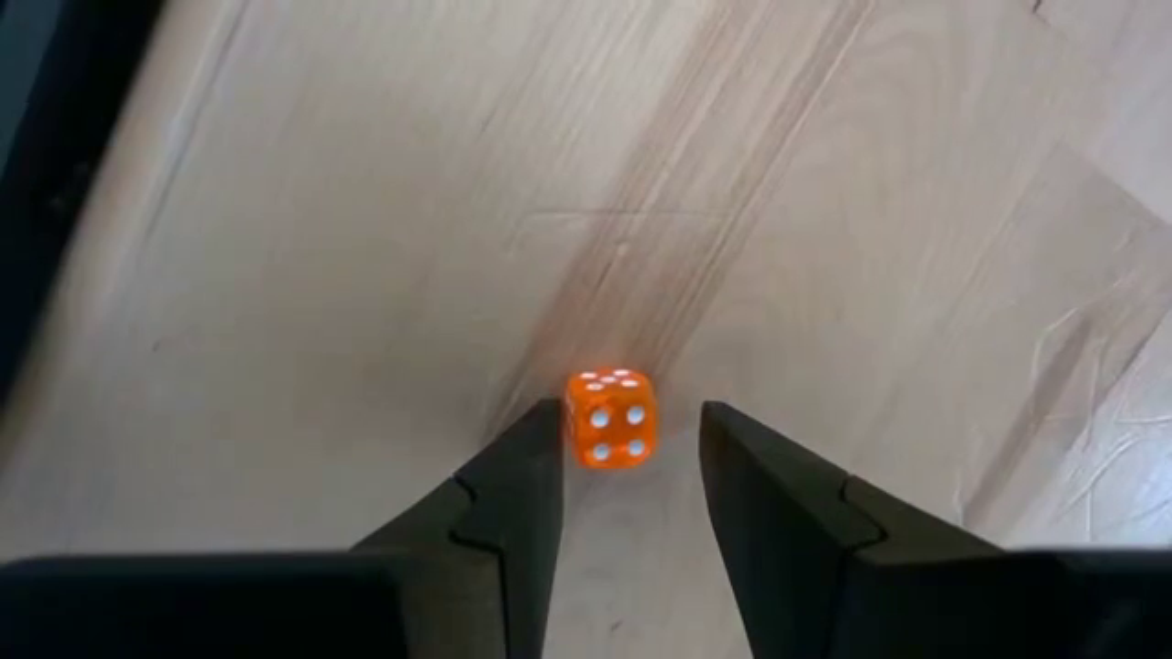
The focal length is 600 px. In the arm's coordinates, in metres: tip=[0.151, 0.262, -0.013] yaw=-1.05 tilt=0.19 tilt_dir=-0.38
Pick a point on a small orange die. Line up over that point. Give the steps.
Small orange die: at (608, 399)
Where the gripper would land: (641, 428)
Error right in the image ≈ -0.008 m
Error up in the image ≈ 0.009 m
Image right, in the arm's axes = (cos(yaw), sin(yaw)) = (cos(-1.05), sin(-1.05)) = (0.498, -0.867)
Image up, in the arm's axes = (-sin(yaw), cos(yaw)) = (0.867, 0.498)
Move = error right × image right + error up × image up = -0.008 × (0.498, -0.867) + 0.009 × (0.867, 0.498) = (0.004, 0.011) m
Target = tip + move = (0.151, 0.262) + (0.004, 0.011) = (0.155, 0.273) m
Length of the move = √(0.004² + 0.011²) = 0.012 m
Lined up to begin with (within 0.02 m)? 0.012 < 0.02, so yes
